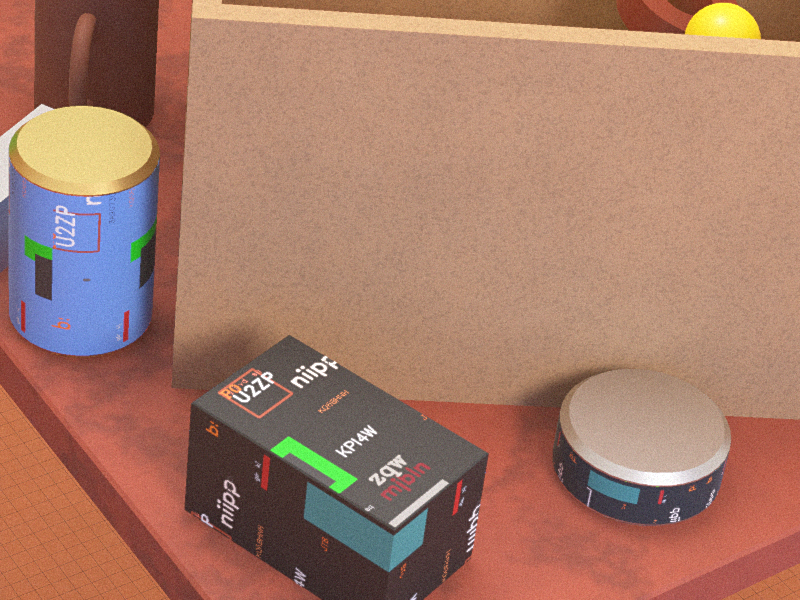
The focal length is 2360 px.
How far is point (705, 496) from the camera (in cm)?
115.0
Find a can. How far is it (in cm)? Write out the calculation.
Location: (82, 230)
Endpoints: (84, 106), (84, 357)
Apparent size = 357 − 106 = 251 px
True size ≈ 12.7 cm
Distance from the camera = focal length × true size / apparent size = 2360 × 12.7 / 251 = 119.4 cm
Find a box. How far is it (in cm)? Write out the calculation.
Location: (332, 478)
Endpoints: (195, 401), (465, 562)
Apparent size = √((465 − 195)² + (562 − 401)²) = 314 px
True size ≈ 14.9 cm
Distance from the camera = focal length × true size / apparent size = 2360 × 14.9 / 314 = 112.0 cm
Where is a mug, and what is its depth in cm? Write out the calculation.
Location: (97, 55)
Endpoints: (34, 61), (155, 64)
Apparent size = √((155 − 34)² + (64 − 61)²) = 121 px
True size ≈ 6.8 cm
Distance from the camera = focal length × true size / apparent size = 2360 × 6.8 / 121 = 132.6 cm
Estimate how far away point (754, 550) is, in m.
1.15
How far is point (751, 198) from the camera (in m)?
1.14
